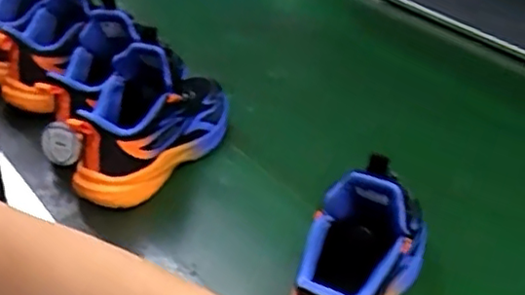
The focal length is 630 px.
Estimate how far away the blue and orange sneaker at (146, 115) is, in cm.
71.0
